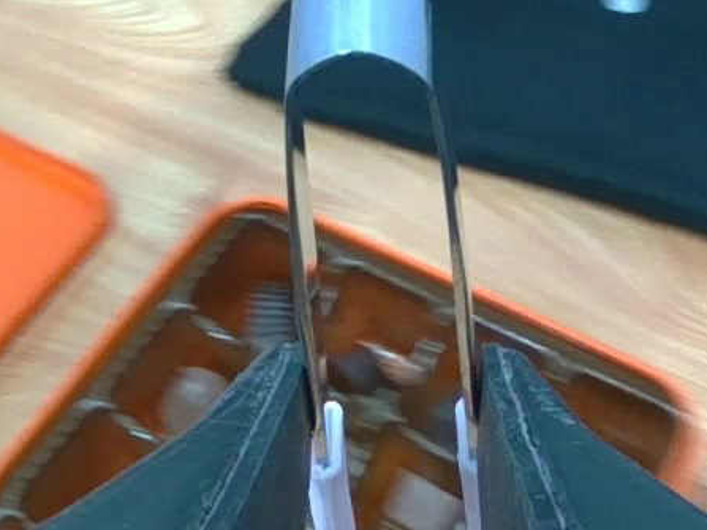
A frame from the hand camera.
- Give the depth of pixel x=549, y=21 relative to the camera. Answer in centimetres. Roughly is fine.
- Looks like 46 cm.
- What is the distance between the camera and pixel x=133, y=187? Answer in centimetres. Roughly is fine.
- Estimated at 45 cm.
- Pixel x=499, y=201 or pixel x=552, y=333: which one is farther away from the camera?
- Pixel x=499, y=201, it's more distant.
